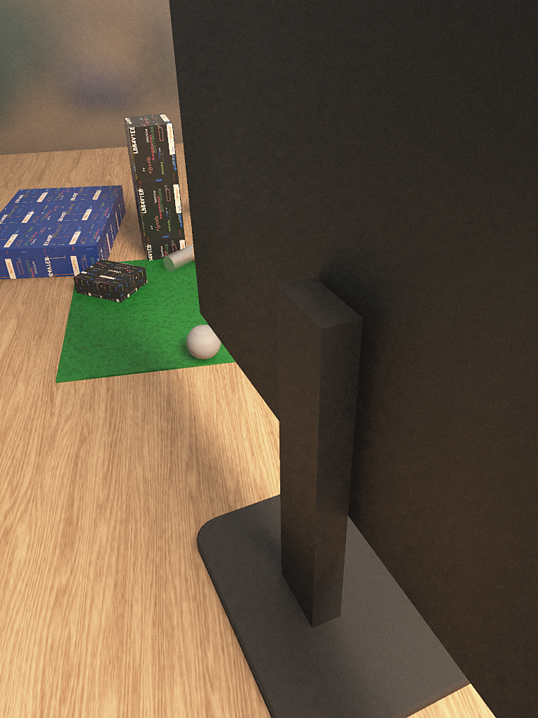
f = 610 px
Distance from camera: which is greater, the ball at pixel x=202, y=342 or point x=356, y=568? -> the ball at pixel x=202, y=342
Need the closer of point x=391, y=421 and point x=382, y=578 to the camera. -> point x=391, y=421
If you stretched a string from point x=356, y=568 straight to the ball at pixel x=202, y=342, how long would it be? -> approximately 14in
How far back from the lens is the box at pixel x=59, y=230? -> approximately 40in
Tell me the distance from the camera to point x=429, y=716. -> approximately 17in
Estimate the distance between the camera and point x=500, y=691. -> approximately 12in
What's the range from the camera to point x=279, y=658? -> approximately 18in
